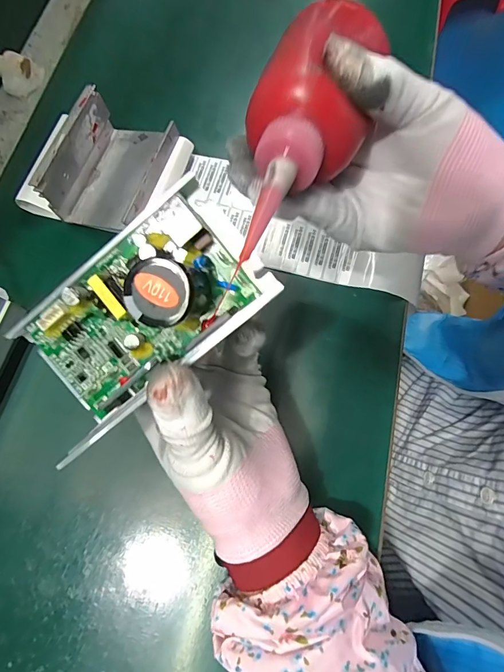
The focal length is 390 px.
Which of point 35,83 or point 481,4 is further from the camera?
point 481,4

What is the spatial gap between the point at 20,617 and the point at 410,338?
0.452m

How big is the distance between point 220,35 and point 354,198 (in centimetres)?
34.1

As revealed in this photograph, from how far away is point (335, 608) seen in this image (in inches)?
7.65

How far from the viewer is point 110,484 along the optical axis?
292 millimetres

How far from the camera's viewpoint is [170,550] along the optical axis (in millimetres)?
276

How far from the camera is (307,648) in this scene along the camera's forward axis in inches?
7.62

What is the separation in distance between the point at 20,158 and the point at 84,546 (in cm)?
36.7

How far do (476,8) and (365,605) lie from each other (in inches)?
78.30

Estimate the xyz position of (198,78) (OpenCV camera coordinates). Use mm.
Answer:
(-57, -273, 413)

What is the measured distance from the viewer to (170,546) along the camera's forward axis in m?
0.277

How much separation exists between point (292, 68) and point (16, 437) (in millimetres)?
314

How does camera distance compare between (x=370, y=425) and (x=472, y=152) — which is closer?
(x=472, y=152)

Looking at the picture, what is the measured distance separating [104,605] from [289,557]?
146 millimetres

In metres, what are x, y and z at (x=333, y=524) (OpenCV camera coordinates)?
(0.051, 0.118, 0.246)

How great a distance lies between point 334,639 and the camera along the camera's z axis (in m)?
0.199

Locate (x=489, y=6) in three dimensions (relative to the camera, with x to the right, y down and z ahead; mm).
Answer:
(890, -1238, 1463)

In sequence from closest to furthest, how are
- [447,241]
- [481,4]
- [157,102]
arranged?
[447,241], [157,102], [481,4]

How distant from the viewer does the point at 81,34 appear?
1.476 ft

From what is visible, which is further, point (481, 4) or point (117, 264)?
point (481, 4)

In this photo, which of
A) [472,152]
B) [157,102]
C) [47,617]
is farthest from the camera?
[157,102]

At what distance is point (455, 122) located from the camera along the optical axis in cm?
19.2

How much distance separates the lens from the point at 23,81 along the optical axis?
0.413 metres
